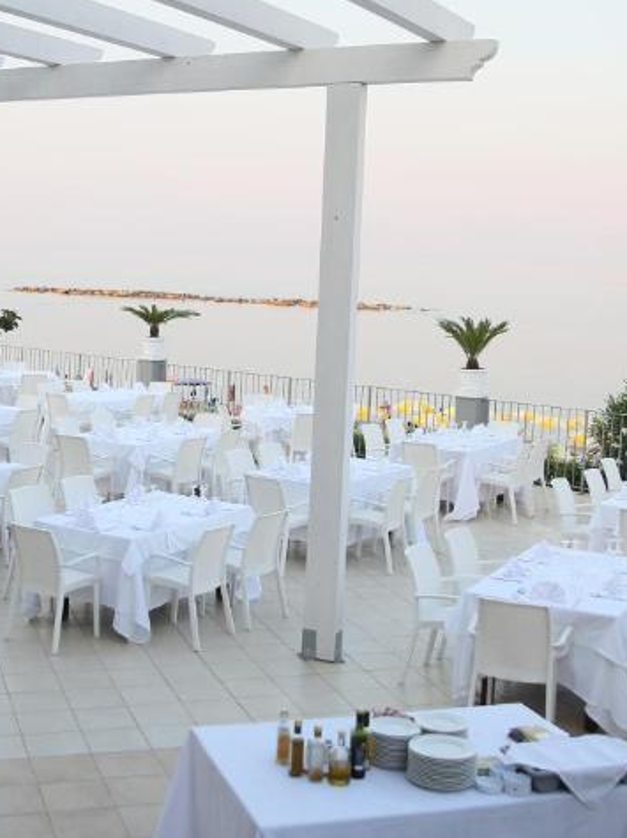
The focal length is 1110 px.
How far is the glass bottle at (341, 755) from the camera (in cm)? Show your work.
Edges: (339, 730), (339, 786)
Physical size ≈ 19.2 cm
Apparent size = 786 − 730 = 56 px
Distance = focal length × physical size / apparent size = 1110 × 19.2 / 56 = 380.6 cm
